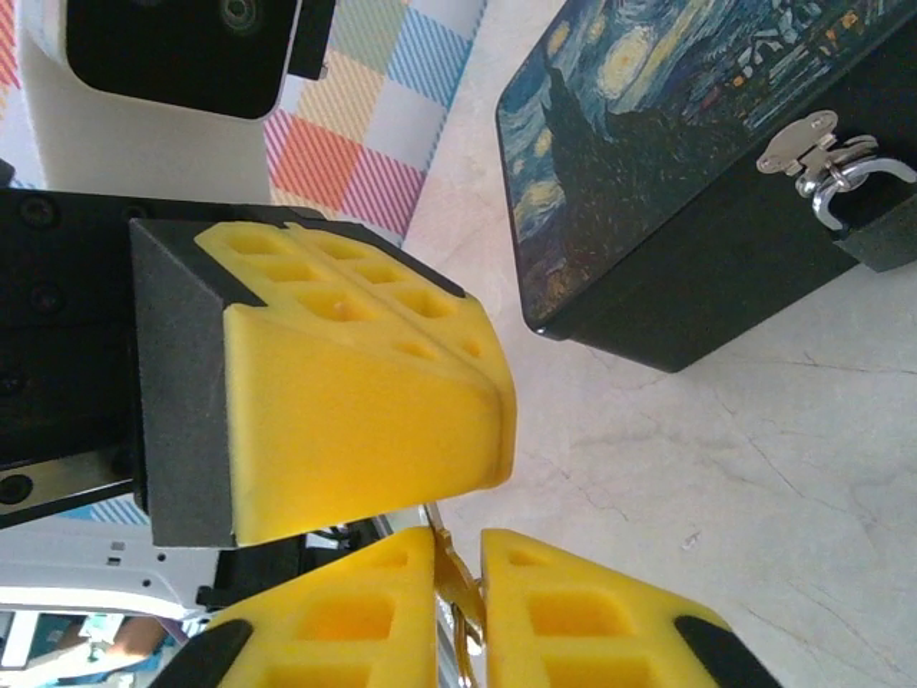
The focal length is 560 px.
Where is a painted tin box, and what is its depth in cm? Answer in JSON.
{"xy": [675, 131], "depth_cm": 19.6}
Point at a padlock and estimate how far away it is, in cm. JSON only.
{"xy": [843, 175], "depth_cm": 16.9}
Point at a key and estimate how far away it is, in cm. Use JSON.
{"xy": [447, 571], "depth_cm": 8.7}
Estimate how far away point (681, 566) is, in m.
0.25
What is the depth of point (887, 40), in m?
0.14
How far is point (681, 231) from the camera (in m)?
0.19
